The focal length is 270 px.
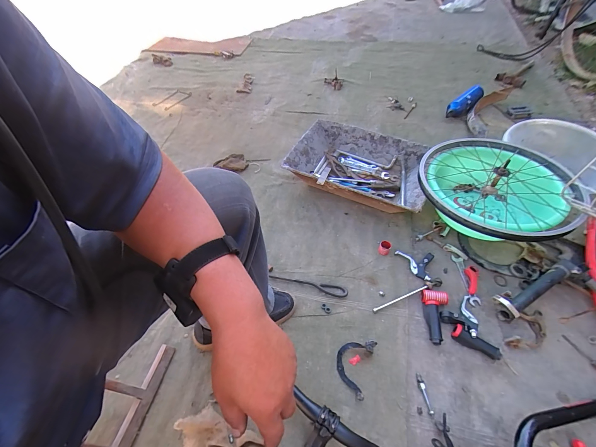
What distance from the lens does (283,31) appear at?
6.188 ft

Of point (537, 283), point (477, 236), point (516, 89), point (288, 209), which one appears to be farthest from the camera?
point (516, 89)

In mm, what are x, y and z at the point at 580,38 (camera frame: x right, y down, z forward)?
(1226, -801, 1150)

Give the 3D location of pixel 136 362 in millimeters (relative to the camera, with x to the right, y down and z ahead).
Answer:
(-410, 352, 676)

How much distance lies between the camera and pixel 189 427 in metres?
0.561

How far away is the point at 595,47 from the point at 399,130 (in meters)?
0.945

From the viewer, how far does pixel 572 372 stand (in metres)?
0.593

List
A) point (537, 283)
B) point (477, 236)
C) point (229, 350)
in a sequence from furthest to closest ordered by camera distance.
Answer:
1. point (477, 236)
2. point (537, 283)
3. point (229, 350)

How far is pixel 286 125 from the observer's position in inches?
48.42

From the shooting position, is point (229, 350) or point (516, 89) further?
point (516, 89)

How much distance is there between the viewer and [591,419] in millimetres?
536

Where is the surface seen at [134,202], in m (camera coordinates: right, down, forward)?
(-0.167, -0.022, 0.272)

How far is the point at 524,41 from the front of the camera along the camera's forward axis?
1335mm

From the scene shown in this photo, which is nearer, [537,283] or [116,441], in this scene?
[116,441]

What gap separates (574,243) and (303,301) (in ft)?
2.581

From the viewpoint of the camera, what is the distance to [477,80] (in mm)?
1142

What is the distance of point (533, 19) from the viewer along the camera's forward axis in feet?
4.315

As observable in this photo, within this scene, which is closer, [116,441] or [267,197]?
[116,441]

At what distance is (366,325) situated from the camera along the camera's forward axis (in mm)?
695

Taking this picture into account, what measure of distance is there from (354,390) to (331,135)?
85.8 centimetres

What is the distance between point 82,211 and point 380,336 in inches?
26.37

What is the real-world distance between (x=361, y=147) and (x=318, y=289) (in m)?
0.576

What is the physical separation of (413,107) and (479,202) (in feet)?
1.802
